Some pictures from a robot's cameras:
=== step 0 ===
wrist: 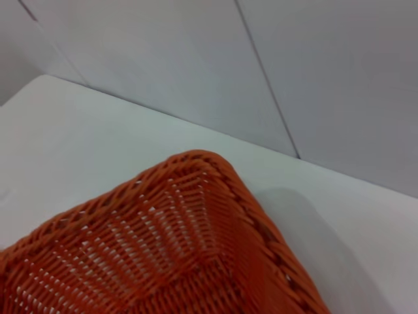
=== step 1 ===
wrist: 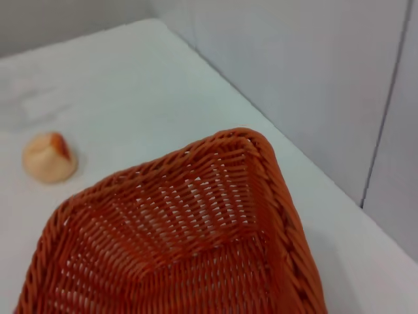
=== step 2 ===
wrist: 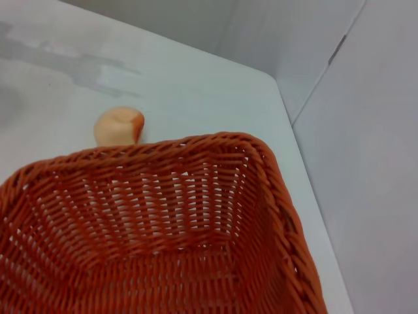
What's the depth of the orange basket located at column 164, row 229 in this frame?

13.1 inches

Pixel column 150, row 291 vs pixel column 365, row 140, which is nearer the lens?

Pixel column 150, row 291

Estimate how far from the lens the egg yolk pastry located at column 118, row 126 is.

16.3 inches

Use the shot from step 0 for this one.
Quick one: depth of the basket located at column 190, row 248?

12.1 inches

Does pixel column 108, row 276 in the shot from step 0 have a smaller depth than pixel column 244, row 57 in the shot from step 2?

Yep

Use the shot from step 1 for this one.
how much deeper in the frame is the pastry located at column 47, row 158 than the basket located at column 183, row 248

2.7 inches

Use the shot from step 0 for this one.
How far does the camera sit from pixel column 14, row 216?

18.4 inches

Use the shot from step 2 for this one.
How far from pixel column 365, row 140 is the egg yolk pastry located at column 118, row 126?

10.7 inches

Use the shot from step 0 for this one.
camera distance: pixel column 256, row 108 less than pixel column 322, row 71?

Nope

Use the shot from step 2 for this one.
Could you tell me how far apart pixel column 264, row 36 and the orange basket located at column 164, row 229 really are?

23.2 inches

